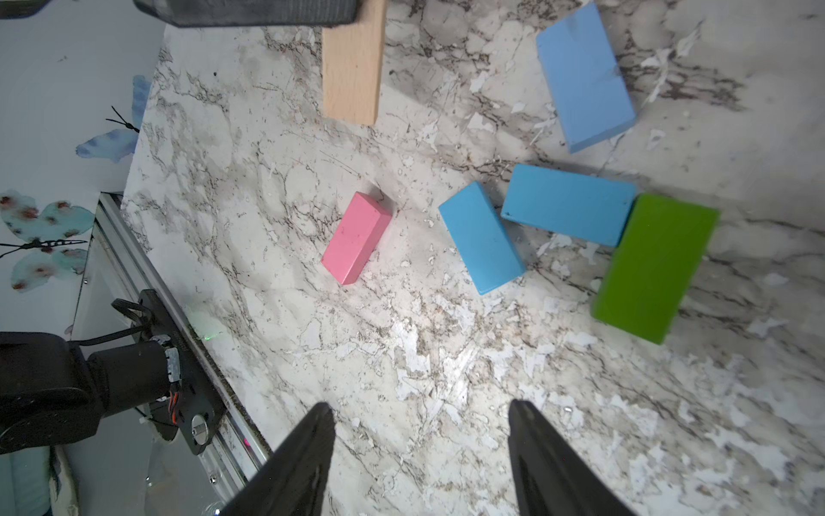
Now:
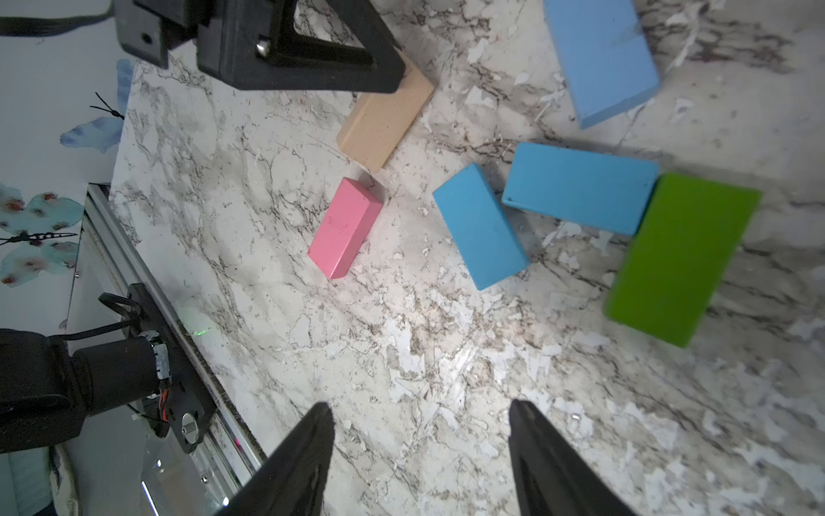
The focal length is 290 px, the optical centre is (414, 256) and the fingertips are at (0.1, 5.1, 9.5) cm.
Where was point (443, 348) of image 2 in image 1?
[447, 349]
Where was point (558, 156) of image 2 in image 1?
[550, 176]
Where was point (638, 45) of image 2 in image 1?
[617, 83]
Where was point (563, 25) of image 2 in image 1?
[553, 64]
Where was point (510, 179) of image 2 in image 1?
[508, 196]
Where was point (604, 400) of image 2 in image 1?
[593, 393]
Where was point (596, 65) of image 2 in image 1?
[582, 99]
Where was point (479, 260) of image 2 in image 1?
[480, 268]
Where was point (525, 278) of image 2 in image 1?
[522, 284]
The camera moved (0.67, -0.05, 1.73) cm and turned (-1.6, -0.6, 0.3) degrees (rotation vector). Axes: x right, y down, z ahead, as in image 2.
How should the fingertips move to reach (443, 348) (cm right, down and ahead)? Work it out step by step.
Same point in image 1: (447, 349)
Lens distortion: small
Without the rotation = (447, 349) rotated by (1.6, 0.6, -0.3) degrees = (450, 340)
Parallax in y = 340 - 348 = -8 px, too small to triangulate
Depth by eye ~ 17.8 cm
Right of the camera ~ 1.8 cm
Down from the camera ~ 5.3 cm
From the fingertips = (right, down, depth) - fingertips = (1.8, 5.3, 17.8) - (0.1, 5.1, 9.5) = (1.7, 0.2, 8.3) cm
Would the fingertips close on that exact spot? no
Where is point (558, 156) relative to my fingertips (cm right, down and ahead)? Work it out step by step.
Same point in image 1: (550, 176)
Lens distortion: small
Without the rotation = (550, 176) rotated by (1.6, 0.6, -0.3) degrees = (554, 166)
Parallax in y = 166 - 156 = 10 px
Pixels from centre = 166 - 256 = -90 px
Depth = (focal length * move down - pixels from centre * move ahead) / parallax = (290 * (-0.05) - (-90) * 1.73) / 10 = (-14.5 - (-155.7)) / 10 = 141.2 / 10 = 14.1 cm
Right of the camera ~ 7.1 cm
Down from the camera ~ -4.6 cm
From the fingertips = (right, down, depth) - fingertips = (7.1, -4.6, 14.1) - (0.1, 5.1, 9.5) = (7.0, -9.7, 4.6) cm
Would the fingertips close on that exact spot? no
